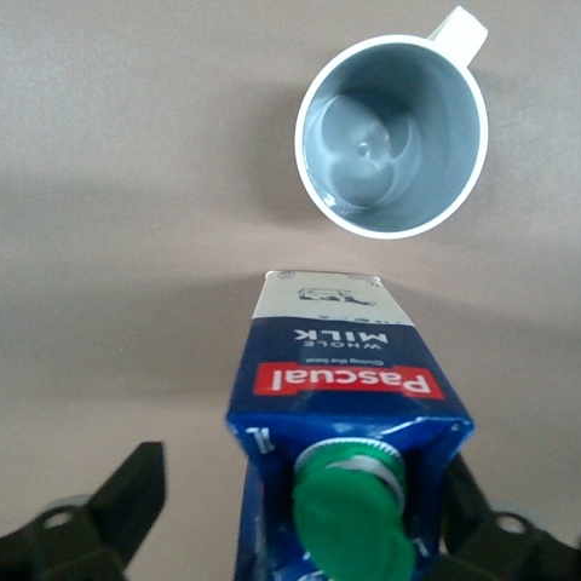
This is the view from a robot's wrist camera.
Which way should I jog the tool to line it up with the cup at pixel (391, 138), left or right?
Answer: Right
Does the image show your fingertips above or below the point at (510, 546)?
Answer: Above
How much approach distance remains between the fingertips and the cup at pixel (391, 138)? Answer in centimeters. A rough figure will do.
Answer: 14cm
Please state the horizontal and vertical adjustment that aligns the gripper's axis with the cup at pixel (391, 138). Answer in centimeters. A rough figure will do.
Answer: Right 5cm and up 15cm
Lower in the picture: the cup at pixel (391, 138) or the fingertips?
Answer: The fingertips
